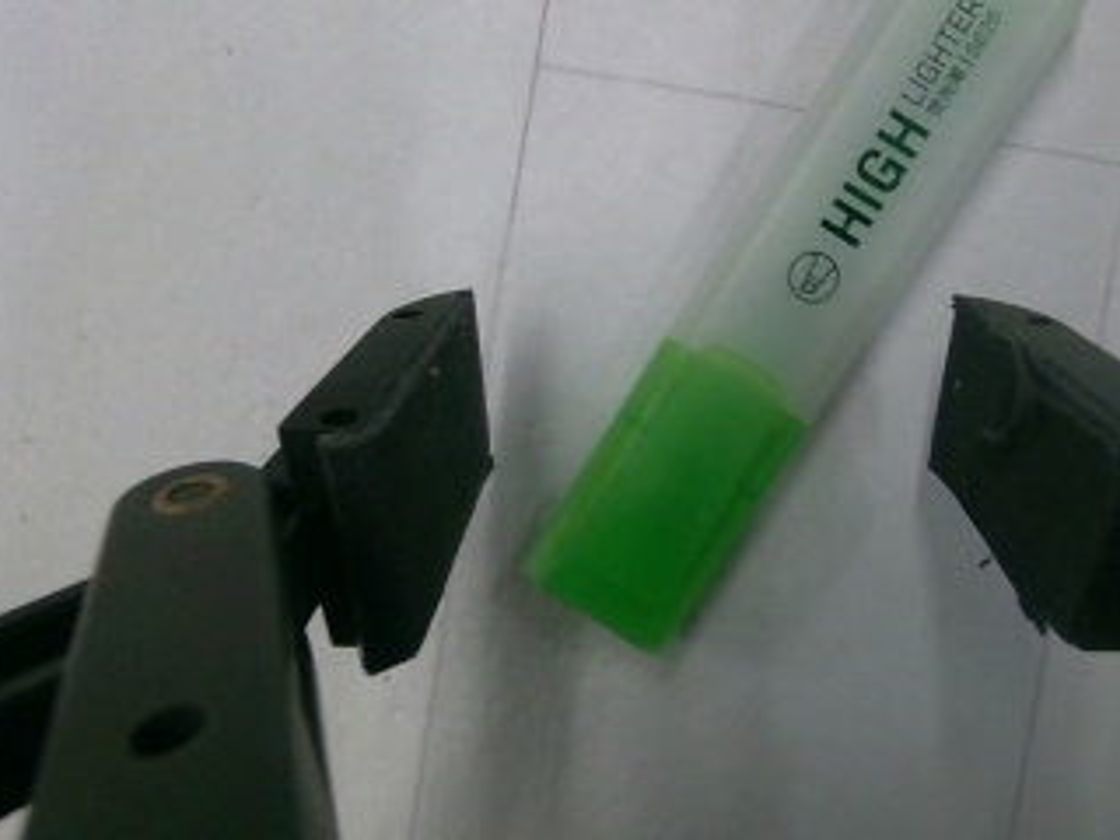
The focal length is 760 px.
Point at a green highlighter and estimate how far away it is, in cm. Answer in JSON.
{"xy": [943, 64], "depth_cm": 10.1}
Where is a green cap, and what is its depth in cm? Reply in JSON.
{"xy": [705, 432], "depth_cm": 10.2}
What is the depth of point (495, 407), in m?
0.12
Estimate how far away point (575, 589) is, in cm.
10.4
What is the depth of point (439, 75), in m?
0.11
